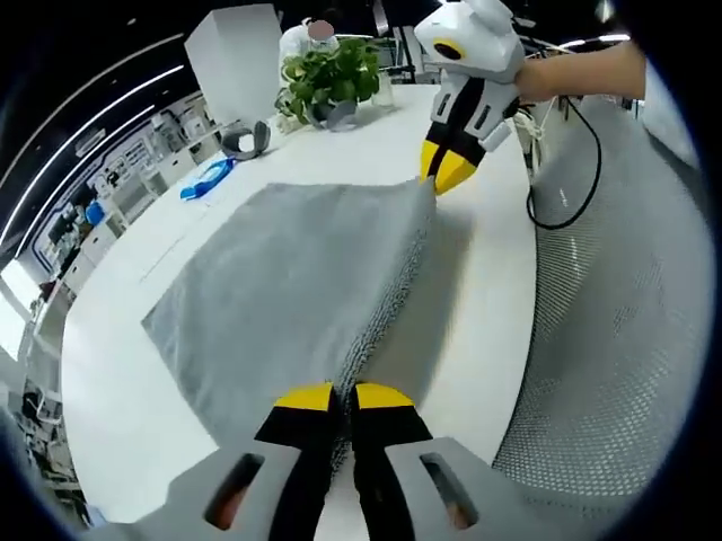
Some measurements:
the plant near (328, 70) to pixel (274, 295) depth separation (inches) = 10.8
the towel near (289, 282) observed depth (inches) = 9.4
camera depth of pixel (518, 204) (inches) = 10.0
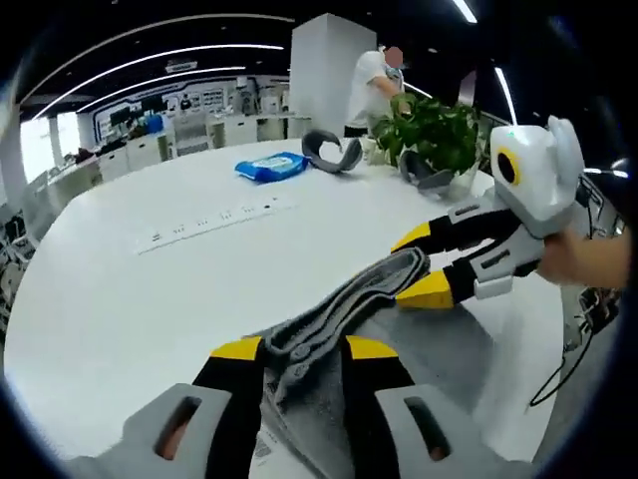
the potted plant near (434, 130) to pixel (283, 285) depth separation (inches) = 8.9
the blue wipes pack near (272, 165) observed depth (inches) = 19.0
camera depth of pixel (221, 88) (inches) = 166.4
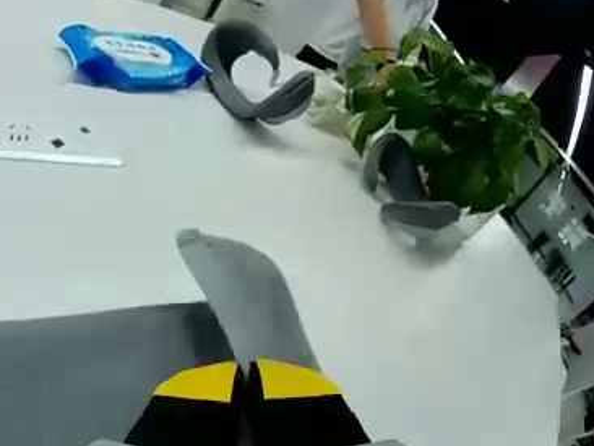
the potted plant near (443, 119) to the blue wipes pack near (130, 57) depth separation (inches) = 5.5
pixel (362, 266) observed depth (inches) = 13.6
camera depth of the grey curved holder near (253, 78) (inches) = 23.4
